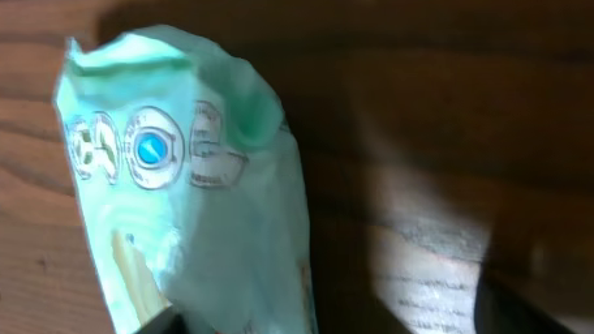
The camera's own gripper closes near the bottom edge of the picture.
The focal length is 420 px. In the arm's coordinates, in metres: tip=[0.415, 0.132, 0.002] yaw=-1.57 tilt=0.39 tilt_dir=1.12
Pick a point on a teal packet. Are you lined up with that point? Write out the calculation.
Teal packet: pixel (183, 144)
Spot straight below the gripper: (330, 322)
Gap right in the picture ~ -0.021 m
Gap up in the picture ~ 0.042 m
Picture right, in the arm's axes = (cos(yaw), sin(yaw)) = (cos(-1.57), sin(-1.57)) = (0.001, -1.000)
Picture up, in the arm's axes = (-sin(yaw), cos(yaw)) = (1.000, 0.001)
Move = gap right * picture right + gap up * picture up = -0.021 * (0.001, -1.000) + 0.042 * (1.000, 0.001) = (0.042, 0.021) m
Target = tip + move = (0.415, 0.132) + (0.042, 0.021) = (0.457, 0.153) m
Length of the move = sqrt(0.042**2 + 0.021**2) = 0.047 m
Lined up (within 0.02 m)? 0.047 >= 0.02, so no
